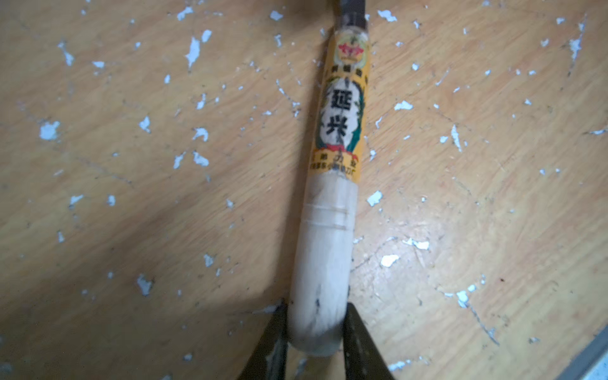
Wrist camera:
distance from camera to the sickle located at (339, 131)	3.6 inches
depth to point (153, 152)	3.9 inches
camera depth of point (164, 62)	4.1 inches
